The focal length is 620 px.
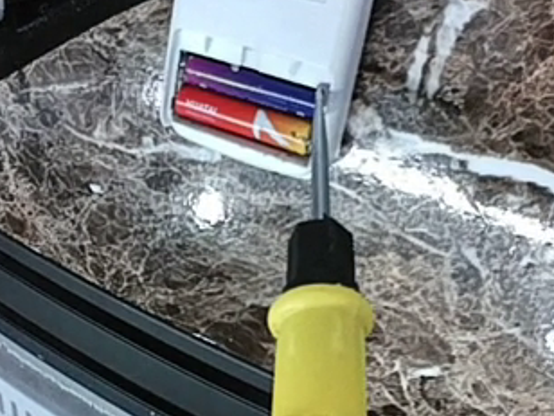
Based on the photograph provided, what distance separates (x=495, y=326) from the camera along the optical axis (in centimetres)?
17.3

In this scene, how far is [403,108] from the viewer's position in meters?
0.164

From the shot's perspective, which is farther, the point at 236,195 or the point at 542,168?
the point at 236,195

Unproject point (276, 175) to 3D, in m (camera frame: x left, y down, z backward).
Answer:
(0.000, -0.010, -0.187)

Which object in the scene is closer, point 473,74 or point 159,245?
point 473,74

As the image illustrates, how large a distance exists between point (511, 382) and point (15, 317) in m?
0.221

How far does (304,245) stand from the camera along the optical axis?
114 millimetres

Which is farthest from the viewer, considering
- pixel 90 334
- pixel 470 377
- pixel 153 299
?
pixel 90 334

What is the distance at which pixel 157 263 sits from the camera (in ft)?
0.720

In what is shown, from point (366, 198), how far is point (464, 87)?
0.143 feet

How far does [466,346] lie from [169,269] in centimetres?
10.5

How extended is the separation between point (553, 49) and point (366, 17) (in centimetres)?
4.9

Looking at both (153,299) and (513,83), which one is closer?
(513,83)

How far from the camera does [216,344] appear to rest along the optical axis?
22.3 centimetres

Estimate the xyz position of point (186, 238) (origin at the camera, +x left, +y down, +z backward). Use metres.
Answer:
(0.031, 0.011, -0.210)

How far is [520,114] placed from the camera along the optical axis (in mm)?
150

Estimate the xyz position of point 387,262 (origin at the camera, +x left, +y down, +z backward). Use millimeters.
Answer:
(-33, 16, -181)

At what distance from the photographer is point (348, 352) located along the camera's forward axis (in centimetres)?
9.7

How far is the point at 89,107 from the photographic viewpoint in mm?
209

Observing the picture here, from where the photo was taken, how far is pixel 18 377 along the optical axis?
28.1 centimetres

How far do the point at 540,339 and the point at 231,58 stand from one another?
0.121 m

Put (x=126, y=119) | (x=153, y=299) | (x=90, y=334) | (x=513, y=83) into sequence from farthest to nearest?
1. (x=90, y=334)
2. (x=153, y=299)
3. (x=126, y=119)
4. (x=513, y=83)

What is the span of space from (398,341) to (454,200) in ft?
0.167
